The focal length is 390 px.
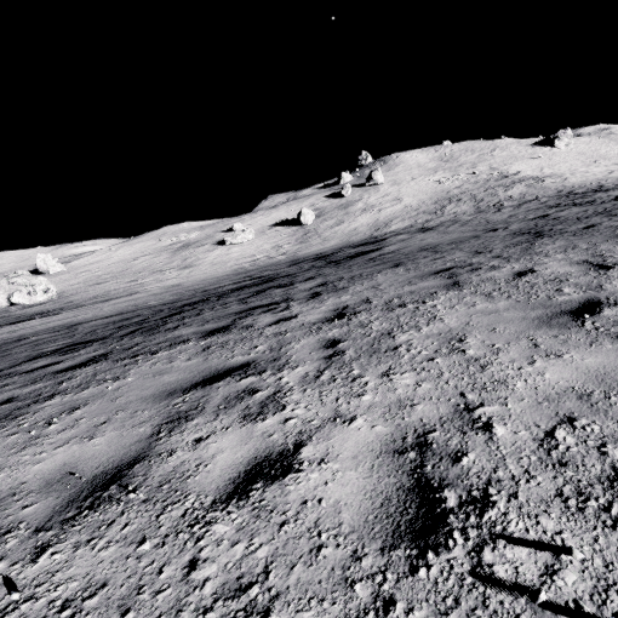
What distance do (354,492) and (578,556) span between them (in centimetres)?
106

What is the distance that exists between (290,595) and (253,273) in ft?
75.6

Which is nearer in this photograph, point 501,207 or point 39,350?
point 39,350

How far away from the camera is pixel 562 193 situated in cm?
3170

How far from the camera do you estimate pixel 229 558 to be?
75.6 inches

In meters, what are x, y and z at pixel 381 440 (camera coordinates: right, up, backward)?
(0.49, -0.90, -2.63)

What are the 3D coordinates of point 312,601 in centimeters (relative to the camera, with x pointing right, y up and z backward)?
(1, -125, -163)

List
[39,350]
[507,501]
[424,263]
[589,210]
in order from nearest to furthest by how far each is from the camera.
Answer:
[507,501] < [39,350] < [424,263] < [589,210]

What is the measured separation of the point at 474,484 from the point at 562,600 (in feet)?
2.19

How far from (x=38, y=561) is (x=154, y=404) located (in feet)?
5.96

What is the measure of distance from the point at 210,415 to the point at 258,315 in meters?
4.02

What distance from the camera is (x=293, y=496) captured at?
2.26 m

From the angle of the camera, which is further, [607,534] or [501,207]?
[501,207]

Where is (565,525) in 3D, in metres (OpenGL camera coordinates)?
(1.18, -1.00, -1.76)

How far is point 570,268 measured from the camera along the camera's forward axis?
6249 mm

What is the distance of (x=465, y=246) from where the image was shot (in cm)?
1223

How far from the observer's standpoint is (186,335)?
6801mm

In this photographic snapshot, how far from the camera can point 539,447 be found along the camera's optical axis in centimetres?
229

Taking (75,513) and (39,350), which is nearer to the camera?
(75,513)

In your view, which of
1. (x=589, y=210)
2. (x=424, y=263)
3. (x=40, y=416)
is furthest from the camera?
(x=589, y=210)

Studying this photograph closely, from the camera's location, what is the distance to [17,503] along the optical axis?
2622mm

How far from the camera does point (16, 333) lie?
15504 mm

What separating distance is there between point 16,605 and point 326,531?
60.5 inches
